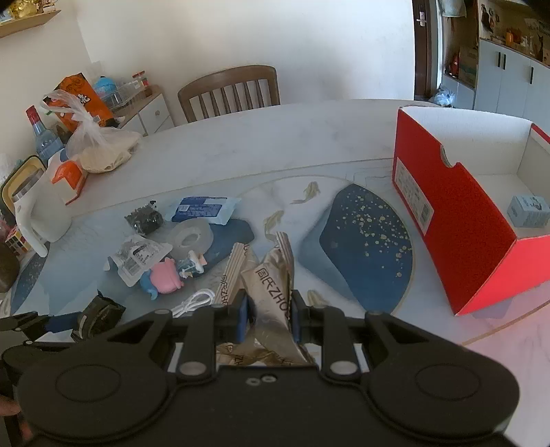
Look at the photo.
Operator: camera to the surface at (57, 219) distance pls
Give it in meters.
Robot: approx. 0.361 m
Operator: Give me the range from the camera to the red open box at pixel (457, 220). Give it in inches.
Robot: approx. 6.6 in
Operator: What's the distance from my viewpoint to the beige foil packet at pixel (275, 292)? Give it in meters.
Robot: approx. 0.122 m
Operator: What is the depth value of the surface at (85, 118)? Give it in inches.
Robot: approx. 17.4 in
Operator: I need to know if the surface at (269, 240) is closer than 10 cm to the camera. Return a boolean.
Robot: false
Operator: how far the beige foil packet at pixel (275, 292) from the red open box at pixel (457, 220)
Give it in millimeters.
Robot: approx. 163 mm
